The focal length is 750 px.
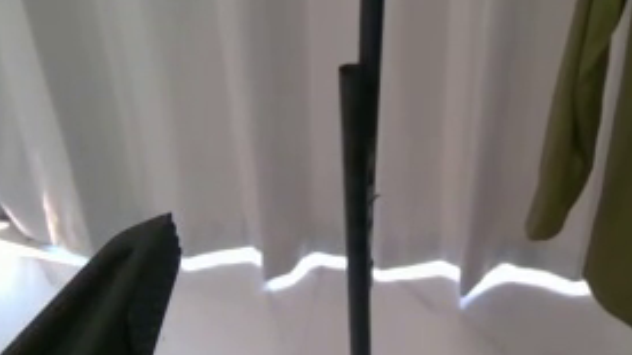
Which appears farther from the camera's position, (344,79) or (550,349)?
(550,349)

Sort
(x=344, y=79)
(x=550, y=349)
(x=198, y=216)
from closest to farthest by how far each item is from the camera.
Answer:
(x=344, y=79)
(x=550, y=349)
(x=198, y=216)

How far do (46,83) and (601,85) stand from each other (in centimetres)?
104.9

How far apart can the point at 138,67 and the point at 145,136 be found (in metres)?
0.15

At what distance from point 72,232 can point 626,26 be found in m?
1.24

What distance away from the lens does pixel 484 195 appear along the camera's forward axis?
4.768ft

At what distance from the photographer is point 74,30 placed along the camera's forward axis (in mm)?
1437

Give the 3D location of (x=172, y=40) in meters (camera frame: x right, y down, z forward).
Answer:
(-0.252, -0.243, 1.412)

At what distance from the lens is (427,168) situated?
58.34 inches

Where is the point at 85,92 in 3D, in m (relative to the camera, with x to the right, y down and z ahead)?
(-0.431, -0.155, 1.494)

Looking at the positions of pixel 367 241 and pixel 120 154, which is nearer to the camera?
pixel 367 241

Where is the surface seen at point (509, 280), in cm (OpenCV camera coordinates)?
(41.6, 22.2, 154.7)

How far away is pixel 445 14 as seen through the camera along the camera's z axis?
1.32 metres

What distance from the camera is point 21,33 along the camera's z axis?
1432 millimetres

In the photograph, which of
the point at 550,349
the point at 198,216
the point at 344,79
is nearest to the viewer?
the point at 344,79

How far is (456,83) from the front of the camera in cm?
137.6

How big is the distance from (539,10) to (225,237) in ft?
2.60

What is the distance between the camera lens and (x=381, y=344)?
1433 mm

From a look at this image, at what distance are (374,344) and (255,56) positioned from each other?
58.9cm

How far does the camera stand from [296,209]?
1.57 metres

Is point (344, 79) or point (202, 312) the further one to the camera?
point (202, 312)

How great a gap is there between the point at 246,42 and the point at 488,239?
61.7 centimetres

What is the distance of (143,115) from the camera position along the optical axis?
4.953 feet
